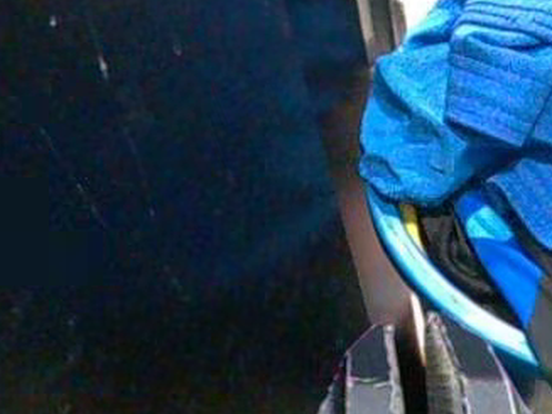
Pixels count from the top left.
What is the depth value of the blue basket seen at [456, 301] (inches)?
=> Approximately 13.5in.
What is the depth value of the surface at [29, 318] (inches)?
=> Approximately 6.4in.
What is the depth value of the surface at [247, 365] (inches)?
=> Approximately 11.1in.
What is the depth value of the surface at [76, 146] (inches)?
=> Approximately 6.8in.
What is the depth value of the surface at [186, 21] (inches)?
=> Approximately 8.7in.
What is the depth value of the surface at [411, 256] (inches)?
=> Approximately 14.5in.
